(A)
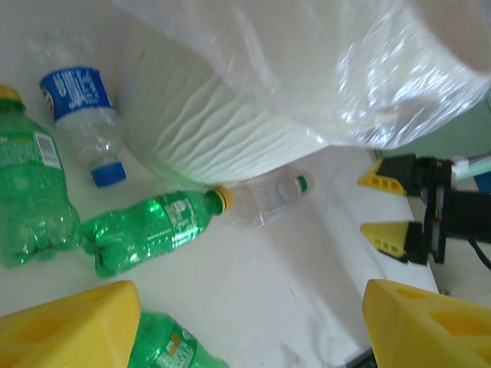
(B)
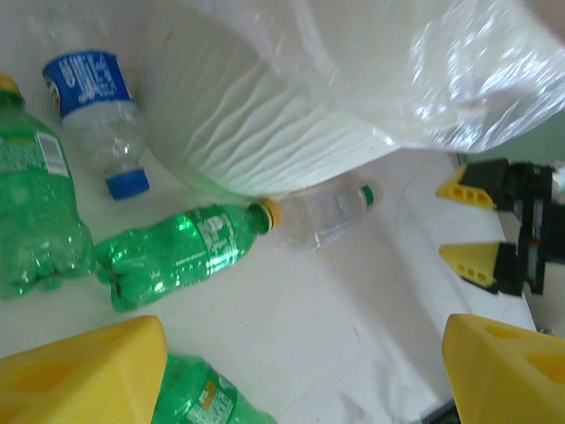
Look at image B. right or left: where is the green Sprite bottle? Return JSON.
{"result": "left"}
